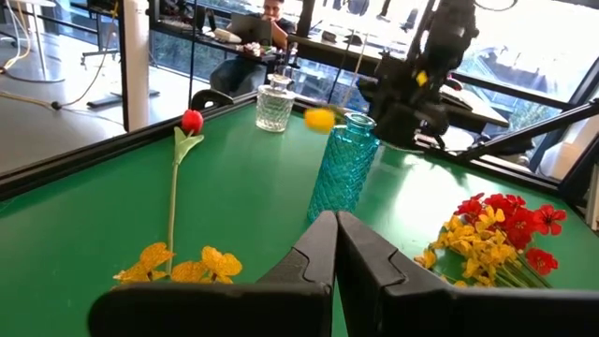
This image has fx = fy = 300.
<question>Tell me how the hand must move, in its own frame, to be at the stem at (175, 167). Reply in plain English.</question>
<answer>The hand-frame displacement from the fingertips to the stem at (175, 167) is 18.4cm left, 8.0cm down and 29.2cm forward.</answer>
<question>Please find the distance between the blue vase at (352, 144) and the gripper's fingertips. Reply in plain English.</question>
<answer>From the end effector fingertips to the blue vase it is 22.6cm.</answer>
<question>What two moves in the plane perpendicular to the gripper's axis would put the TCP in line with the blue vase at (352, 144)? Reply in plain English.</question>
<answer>The in-plane displacement from the gripper axis to the blue vase at (352, 144) amounts to 4.3cm right and 2.9cm down.</answer>
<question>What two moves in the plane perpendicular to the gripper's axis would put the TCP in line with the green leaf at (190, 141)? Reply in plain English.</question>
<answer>Aligning the claw with the green leaf at (190, 141) in the tool frame takes 18.6cm left and 6.3cm down.</answer>
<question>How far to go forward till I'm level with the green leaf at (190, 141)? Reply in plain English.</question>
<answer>The fingertips would draw even with the green leaf at (190, 141) after a forward move of 36.2cm.</answer>
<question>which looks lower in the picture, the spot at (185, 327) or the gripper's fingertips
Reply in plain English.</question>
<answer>The spot at (185, 327) is lower in the picture.</answer>
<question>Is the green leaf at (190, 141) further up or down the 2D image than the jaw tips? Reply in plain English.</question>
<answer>In the 2D image, the green leaf at (190, 141) appears further up.</answer>
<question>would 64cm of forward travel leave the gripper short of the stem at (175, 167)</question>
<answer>no</answer>
